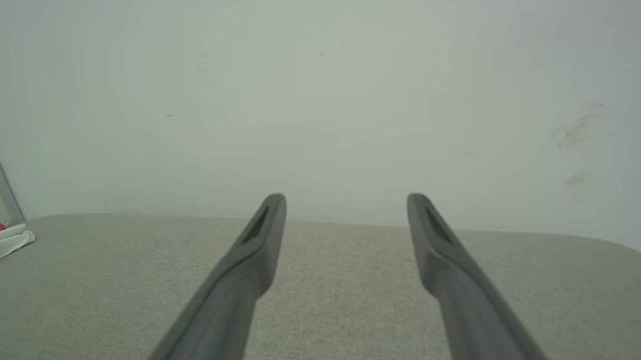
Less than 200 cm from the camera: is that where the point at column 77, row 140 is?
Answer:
yes
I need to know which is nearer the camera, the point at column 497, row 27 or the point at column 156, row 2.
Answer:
the point at column 497, row 27
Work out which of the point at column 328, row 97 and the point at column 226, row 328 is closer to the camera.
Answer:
the point at column 226, row 328
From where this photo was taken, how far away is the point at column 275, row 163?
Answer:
approximately 69.5 cm
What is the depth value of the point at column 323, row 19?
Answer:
approximately 57.3 cm
